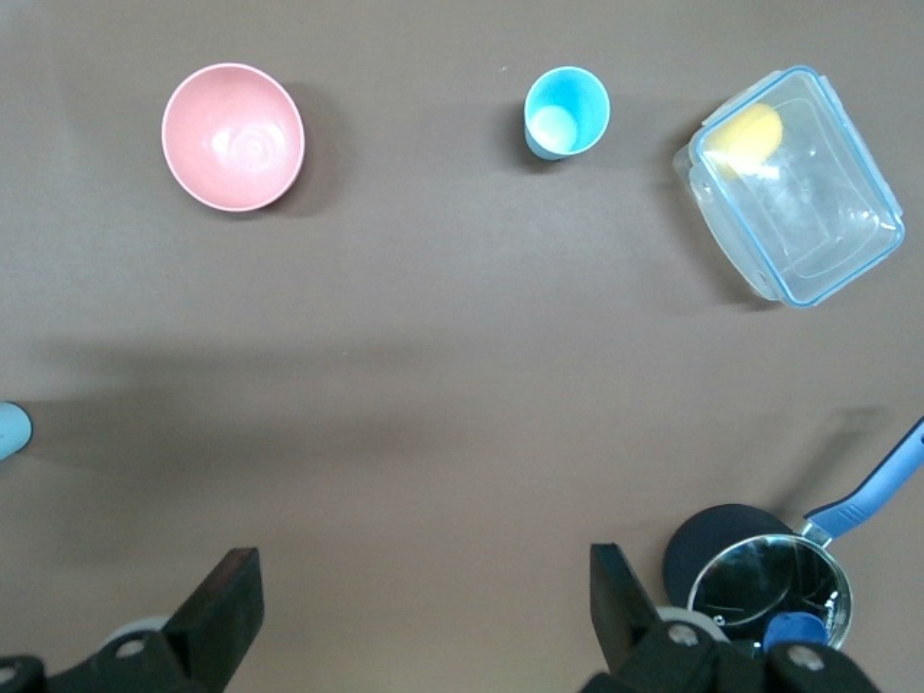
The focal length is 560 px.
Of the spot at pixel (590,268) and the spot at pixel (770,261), the spot at pixel (590,268) is lower.
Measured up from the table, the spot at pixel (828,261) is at 51 millimetres.
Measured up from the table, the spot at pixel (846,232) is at 48 millimetres.
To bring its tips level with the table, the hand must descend 447 millimetres.
